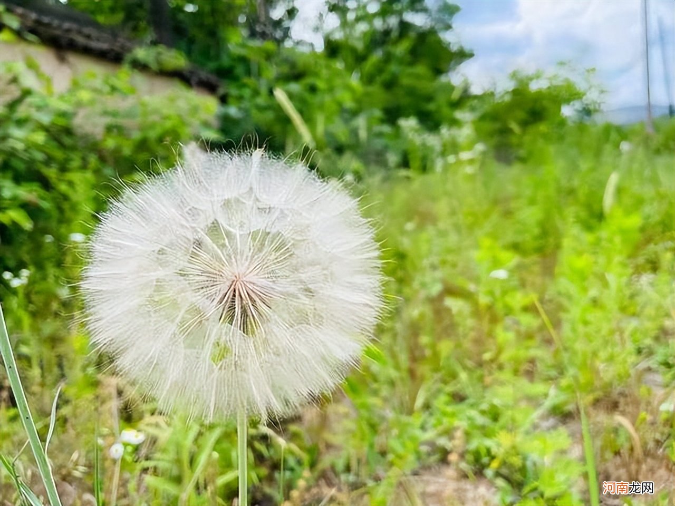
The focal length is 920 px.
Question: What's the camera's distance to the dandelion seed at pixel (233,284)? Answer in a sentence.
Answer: The distance between the lens and the dandelion seed at pixel (233,284) is 24.9 cm.

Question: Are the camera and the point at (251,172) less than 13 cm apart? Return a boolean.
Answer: False

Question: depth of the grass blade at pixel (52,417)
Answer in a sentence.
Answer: The camera sees the grass blade at pixel (52,417) at a depth of 24.7 cm.

